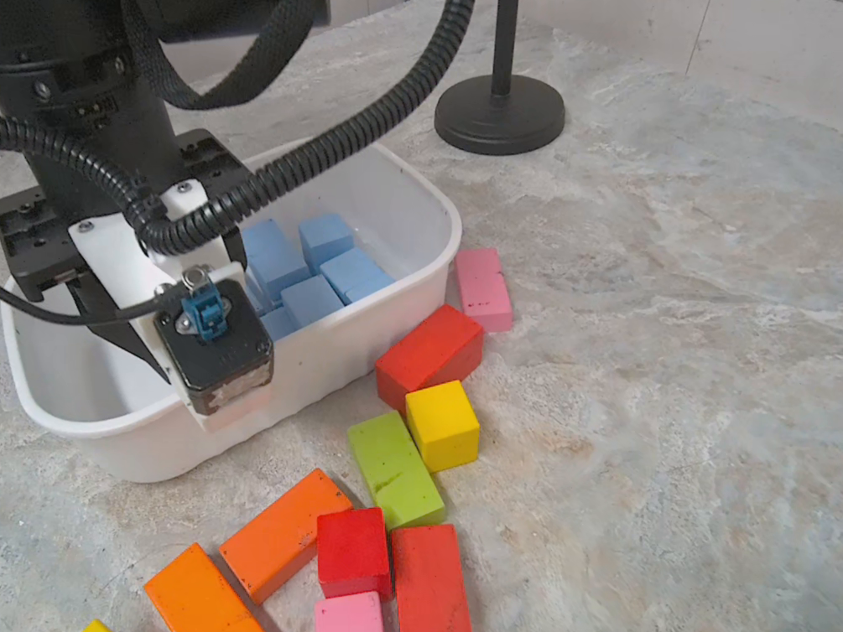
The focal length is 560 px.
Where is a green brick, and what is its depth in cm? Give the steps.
Location: (400, 484)
Opposite edges: (370, 420), (419, 524)
Size in pixels = √((419 - 370)² + (524 - 420)²) = 115 px
Real size ≈ 5.9 cm
Distance from the camera = focal length × real size / size in pixels = 560 × 5.9 / 115 = 28.7 cm
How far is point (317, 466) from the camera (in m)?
0.308
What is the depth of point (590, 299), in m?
0.372
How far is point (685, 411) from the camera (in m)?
0.311
